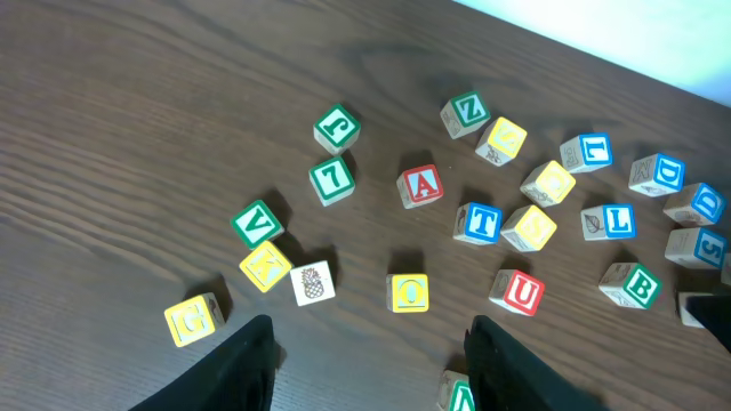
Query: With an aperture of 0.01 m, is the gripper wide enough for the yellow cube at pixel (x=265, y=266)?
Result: nope
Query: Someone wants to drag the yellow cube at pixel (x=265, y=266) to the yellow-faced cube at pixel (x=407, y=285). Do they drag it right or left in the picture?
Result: right
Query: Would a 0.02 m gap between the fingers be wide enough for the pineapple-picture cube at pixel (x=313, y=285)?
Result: nope
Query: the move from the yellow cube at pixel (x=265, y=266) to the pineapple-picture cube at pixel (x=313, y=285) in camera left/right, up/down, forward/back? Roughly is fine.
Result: right by 0.04 m, down by 0.02 m, forward by 0.00 m
